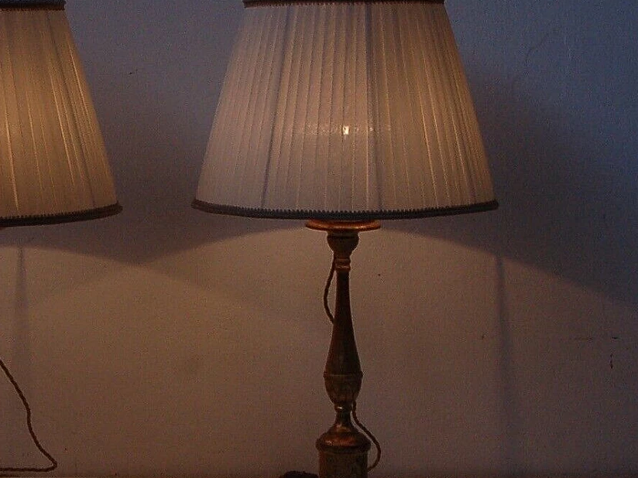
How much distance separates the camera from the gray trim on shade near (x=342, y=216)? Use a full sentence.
Along the camera's viewing axis, the gray trim on shade near (x=342, y=216) is 2.033 m out.
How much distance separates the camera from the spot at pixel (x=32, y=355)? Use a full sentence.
Along the camera's viewing axis, the spot at pixel (x=32, y=355) is 2.456 m out.
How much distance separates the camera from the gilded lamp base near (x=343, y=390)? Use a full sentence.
Along the camera's viewing axis, the gilded lamp base near (x=343, y=390) is 2.215 m out.
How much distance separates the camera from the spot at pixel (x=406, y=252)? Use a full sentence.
Along the camera's viewing axis, the spot at pixel (x=406, y=252) is 2.438 m out.
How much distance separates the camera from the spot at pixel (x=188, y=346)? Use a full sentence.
Along the camera's viewing axis, the spot at pixel (x=188, y=346) is 2.451 m out.
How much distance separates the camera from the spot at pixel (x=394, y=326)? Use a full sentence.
Along the camera's viewing axis, the spot at pixel (x=394, y=326) is 2.442 m out.
